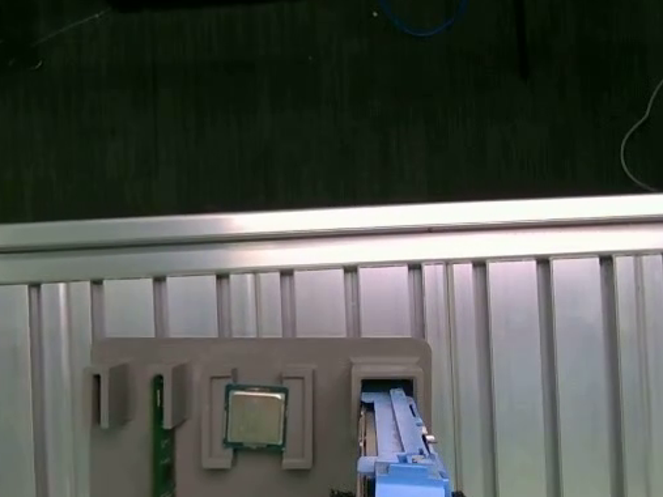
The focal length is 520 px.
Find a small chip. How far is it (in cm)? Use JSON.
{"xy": [255, 408], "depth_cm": 29.9}
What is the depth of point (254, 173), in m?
1.15
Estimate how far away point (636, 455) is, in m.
0.32
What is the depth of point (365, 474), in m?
0.15
